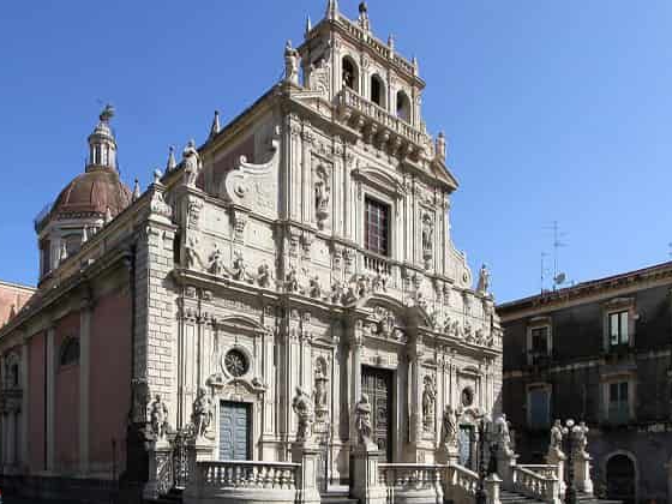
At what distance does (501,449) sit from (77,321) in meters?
12.9

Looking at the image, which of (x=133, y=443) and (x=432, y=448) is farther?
(x=432, y=448)

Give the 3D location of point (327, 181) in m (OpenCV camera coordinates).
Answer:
(-0.28, -2.16, 25.80)

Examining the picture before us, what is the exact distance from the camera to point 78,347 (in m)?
24.6

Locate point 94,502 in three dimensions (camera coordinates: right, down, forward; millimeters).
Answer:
(-6322, 6539, 21773)

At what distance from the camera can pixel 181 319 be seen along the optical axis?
68.9 ft

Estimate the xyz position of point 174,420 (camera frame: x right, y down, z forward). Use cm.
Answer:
(-394, 412, 2040)

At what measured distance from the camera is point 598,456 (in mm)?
34177

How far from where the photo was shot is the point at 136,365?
20.4 metres

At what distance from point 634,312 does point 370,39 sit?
1559 cm

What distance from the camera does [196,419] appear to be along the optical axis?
1915cm

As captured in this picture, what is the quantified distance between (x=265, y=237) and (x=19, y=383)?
12.2 m

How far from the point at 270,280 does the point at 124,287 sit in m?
4.00

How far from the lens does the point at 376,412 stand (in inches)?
1027

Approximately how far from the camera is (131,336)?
2082cm

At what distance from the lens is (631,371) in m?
33.8

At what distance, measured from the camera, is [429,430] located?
26.9 metres

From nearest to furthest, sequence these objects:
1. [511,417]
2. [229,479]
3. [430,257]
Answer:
[229,479] < [430,257] < [511,417]

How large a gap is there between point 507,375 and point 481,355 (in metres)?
9.67

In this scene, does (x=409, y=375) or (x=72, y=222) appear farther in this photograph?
(x=72, y=222)

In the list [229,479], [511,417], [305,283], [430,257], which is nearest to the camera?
[229,479]

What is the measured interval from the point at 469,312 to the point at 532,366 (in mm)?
8789
